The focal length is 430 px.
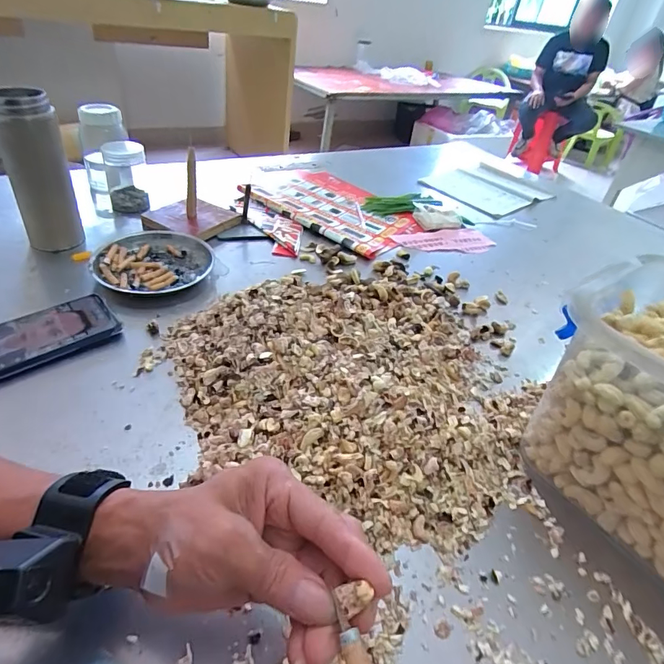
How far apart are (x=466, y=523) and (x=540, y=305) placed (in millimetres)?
395

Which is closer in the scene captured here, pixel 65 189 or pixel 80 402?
pixel 80 402

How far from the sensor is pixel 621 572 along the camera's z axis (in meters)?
0.35

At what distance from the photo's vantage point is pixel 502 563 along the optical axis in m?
0.33

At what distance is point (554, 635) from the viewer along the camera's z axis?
298 millimetres

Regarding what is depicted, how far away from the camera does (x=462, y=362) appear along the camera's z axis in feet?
1.58

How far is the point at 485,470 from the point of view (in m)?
0.38

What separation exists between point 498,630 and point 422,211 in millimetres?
626

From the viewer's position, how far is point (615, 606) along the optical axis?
1.040 ft

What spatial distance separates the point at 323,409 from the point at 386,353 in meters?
0.11

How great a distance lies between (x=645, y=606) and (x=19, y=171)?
0.76 meters

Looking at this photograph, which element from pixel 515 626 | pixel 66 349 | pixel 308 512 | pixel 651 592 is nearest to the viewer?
pixel 308 512

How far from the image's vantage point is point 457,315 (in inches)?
21.98

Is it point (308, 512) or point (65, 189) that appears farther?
point (65, 189)

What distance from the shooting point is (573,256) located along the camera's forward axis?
759 millimetres

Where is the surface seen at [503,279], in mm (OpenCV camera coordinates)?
(258, -81, 650)

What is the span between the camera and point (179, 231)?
1.986 ft

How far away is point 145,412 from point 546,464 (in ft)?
1.15

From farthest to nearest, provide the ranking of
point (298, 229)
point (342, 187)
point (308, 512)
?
1. point (342, 187)
2. point (298, 229)
3. point (308, 512)

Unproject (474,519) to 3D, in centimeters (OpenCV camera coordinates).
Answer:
(10.9, 14.3, 34.3)

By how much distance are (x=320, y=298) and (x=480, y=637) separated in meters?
0.33

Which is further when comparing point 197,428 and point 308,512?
point 197,428

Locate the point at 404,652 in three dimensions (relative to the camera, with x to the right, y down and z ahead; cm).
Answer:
(4.4, 19.5, 27.8)
